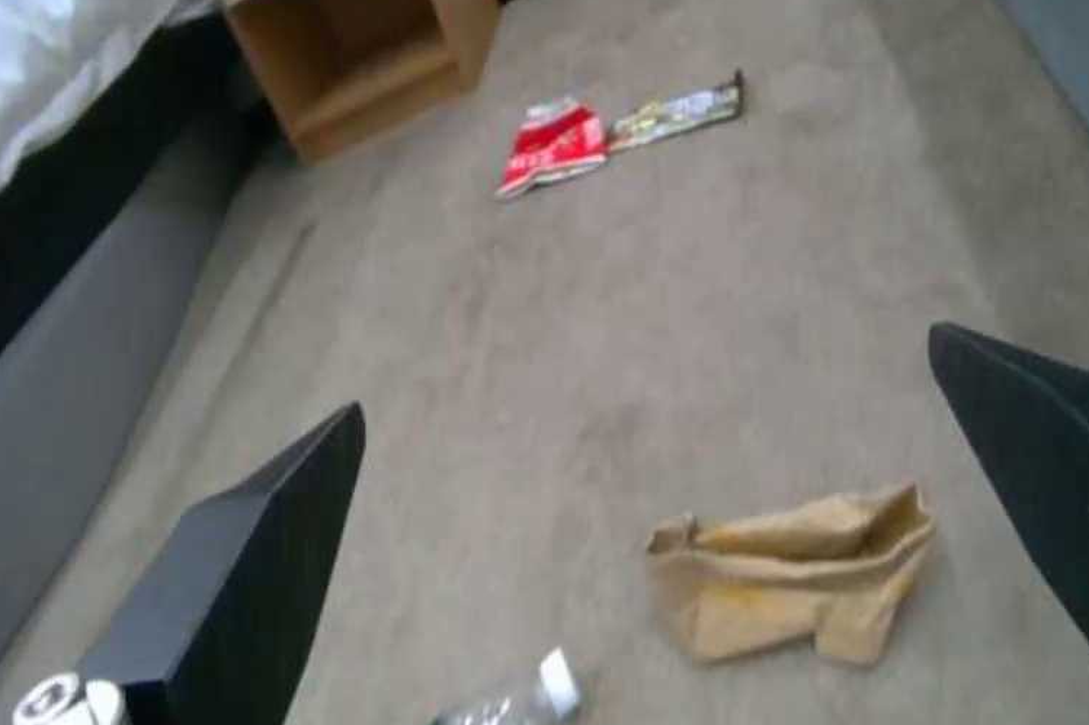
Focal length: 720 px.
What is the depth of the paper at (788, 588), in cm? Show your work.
True size ≈ 16.6 cm
Endpoints: (662, 609), (920, 568)
Size in pixels = √((920 - 662)² + (609 - 568)²) = 261 px
Depth = focal length · true size / size in pixels = 720 · 16.6 / 261 = 45.8 cm
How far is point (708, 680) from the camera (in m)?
0.48
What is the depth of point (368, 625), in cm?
63.2
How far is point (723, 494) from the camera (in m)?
0.57
